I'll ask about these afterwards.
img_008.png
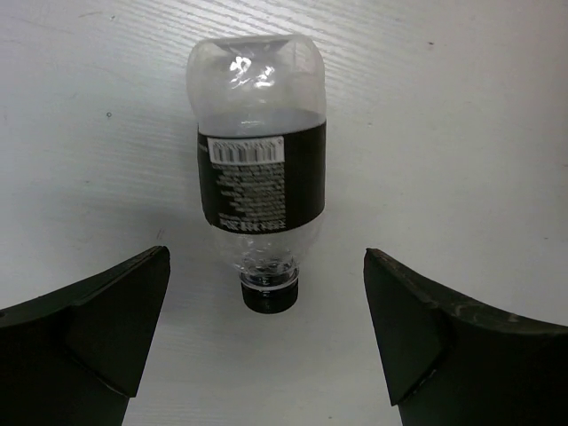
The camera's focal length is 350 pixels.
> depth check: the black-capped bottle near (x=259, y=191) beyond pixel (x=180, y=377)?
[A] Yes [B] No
[B] No
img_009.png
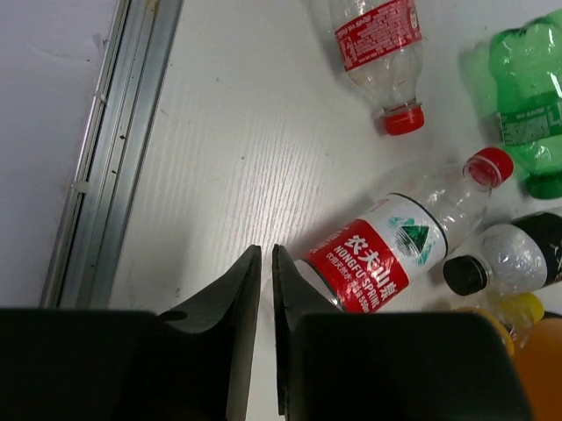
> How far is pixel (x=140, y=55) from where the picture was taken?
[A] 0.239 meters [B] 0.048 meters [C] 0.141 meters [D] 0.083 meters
[A] 0.239 meters
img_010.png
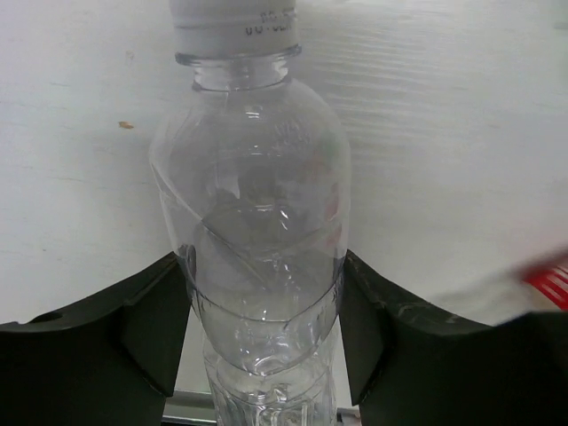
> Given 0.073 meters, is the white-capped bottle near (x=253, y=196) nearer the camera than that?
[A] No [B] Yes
[A] No
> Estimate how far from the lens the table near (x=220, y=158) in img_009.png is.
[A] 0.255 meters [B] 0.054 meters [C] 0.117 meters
[A] 0.255 meters
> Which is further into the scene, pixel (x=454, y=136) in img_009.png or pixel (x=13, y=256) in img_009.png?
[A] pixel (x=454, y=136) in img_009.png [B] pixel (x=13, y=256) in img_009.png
[A] pixel (x=454, y=136) in img_009.png
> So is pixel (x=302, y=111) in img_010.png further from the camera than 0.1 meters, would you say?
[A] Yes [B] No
[A] Yes
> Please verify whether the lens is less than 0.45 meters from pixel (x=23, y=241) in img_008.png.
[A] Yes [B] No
[A] Yes
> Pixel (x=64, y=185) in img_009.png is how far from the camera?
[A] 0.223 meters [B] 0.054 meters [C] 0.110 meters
[A] 0.223 meters
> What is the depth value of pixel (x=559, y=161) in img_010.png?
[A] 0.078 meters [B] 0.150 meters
[B] 0.150 meters
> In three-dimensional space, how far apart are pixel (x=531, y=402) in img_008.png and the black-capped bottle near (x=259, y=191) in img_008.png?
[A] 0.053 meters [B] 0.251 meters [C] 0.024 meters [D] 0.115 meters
[D] 0.115 meters
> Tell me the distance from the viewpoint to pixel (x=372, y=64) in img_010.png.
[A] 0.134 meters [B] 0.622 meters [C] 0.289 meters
[A] 0.134 meters
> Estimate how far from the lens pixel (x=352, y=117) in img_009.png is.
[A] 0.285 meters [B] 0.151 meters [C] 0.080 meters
[A] 0.285 meters
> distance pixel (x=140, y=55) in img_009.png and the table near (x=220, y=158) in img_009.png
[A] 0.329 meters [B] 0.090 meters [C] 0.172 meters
[B] 0.090 meters
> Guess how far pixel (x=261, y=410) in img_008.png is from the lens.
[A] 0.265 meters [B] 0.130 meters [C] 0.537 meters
[A] 0.265 meters
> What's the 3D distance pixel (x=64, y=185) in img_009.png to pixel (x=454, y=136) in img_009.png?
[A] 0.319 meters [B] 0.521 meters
[A] 0.319 meters
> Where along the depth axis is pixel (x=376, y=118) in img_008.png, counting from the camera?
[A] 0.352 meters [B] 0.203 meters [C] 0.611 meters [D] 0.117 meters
[B] 0.203 meters
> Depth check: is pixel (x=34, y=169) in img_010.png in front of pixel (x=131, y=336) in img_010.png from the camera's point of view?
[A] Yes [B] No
[B] No
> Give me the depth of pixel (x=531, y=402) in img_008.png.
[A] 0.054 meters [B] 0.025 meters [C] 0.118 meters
[A] 0.054 meters
